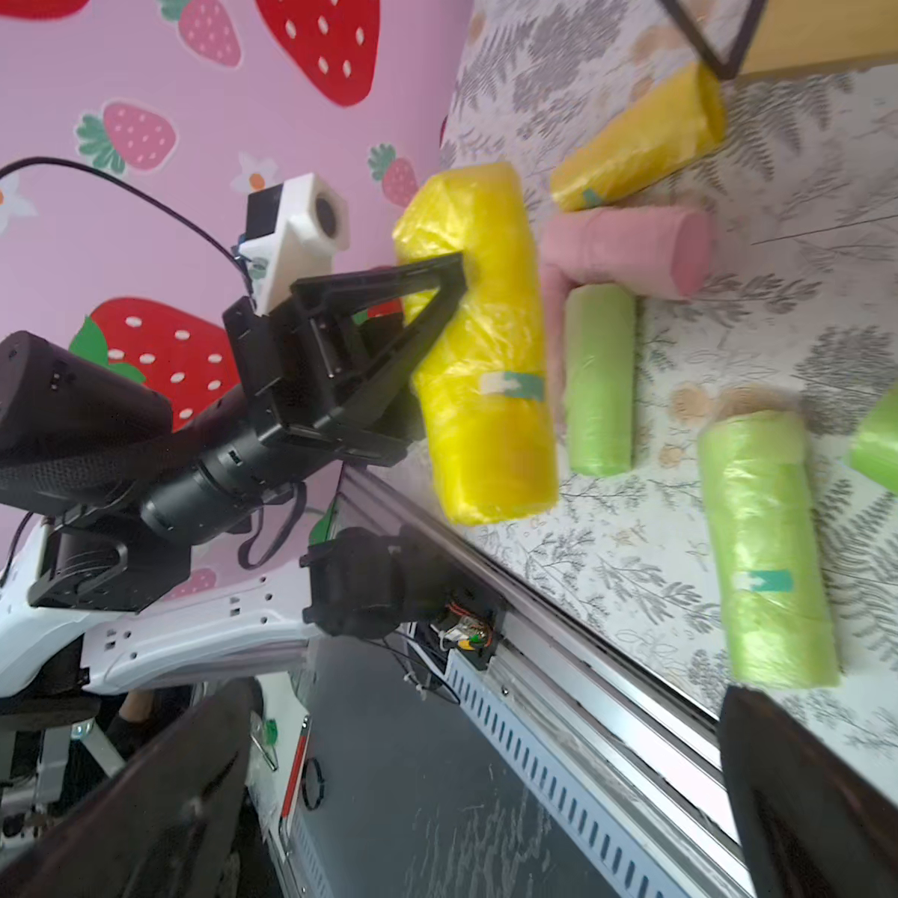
> Depth of the yellow roll at pixel 480,382 from the viewer?
around 0.199 m
> For alignment with the light green roll at pixel 749,447, would you move the gripper left or right?
right
> What's the left-right and up-down distance between where the gripper is pointing and the yellow roll at pixel 480,382?
0.001 m to the left / 0.018 m up
